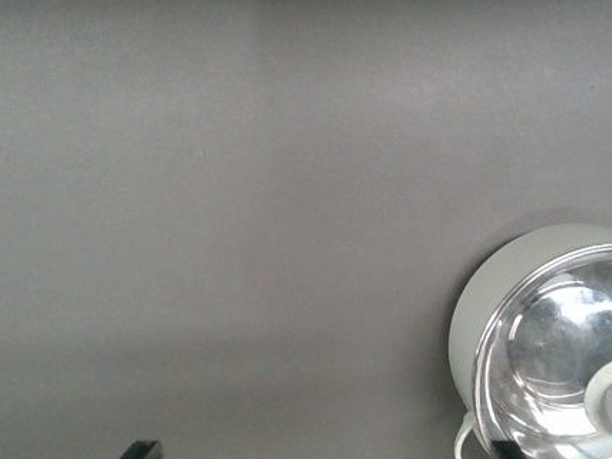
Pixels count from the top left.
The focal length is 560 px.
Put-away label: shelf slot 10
What distance separates the spot at pixel 369,59 from the lidded pot at pixel 605,377, in centimeters? 36.7 centimetres
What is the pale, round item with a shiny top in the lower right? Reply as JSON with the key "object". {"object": "pot with a clear lid"}
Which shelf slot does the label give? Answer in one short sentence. The label gives shelf slot 10.
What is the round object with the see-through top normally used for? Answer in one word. Cooking
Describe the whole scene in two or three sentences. A pale pot with a clear lid sits at the lower right, partly cut off by the edge of the photo. The rest of the view is a plain, mostly empty grey surface. Small dark tips, probably the gripper's, show at the bottom edge.
